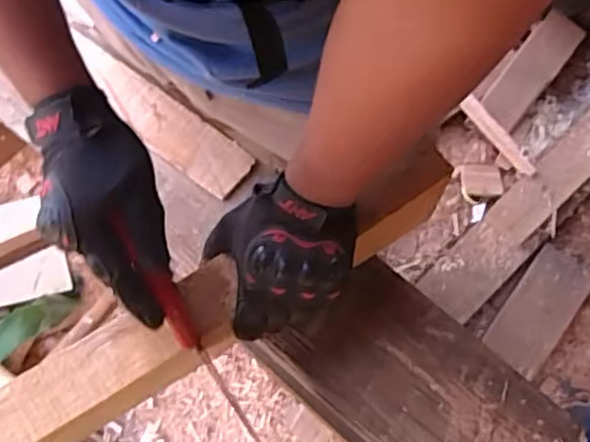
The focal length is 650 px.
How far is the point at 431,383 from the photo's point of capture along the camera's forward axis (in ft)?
2.145

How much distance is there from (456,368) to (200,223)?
31.0cm

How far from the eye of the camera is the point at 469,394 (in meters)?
0.650

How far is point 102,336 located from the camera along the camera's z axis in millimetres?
542

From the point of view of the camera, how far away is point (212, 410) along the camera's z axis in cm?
135.9

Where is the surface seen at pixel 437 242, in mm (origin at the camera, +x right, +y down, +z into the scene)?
(291, 46, 1348)

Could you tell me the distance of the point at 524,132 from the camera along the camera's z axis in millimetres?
1438

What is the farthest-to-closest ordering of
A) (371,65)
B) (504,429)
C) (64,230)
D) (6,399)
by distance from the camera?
(504,429) → (6,399) → (64,230) → (371,65)

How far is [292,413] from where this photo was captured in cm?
123.3

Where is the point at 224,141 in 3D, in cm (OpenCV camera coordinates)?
(-7.9, -8.8, 72.9)

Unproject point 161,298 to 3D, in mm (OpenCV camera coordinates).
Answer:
(-100, 58, 476)

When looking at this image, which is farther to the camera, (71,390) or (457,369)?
(457,369)

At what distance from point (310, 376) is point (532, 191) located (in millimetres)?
833

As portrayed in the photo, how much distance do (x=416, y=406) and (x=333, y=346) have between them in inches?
4.03

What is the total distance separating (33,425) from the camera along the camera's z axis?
52.0 cm

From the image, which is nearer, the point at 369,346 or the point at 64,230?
the point at 64,230

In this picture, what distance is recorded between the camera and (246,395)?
1.290 m

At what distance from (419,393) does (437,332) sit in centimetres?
6.5

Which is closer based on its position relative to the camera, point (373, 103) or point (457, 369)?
point (373, 103)

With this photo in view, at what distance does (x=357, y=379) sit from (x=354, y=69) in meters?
0.361

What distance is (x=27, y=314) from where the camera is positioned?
4.162 feet

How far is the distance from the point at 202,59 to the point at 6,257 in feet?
2.251

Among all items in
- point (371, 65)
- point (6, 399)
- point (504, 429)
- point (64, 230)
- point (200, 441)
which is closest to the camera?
point (371, 65)
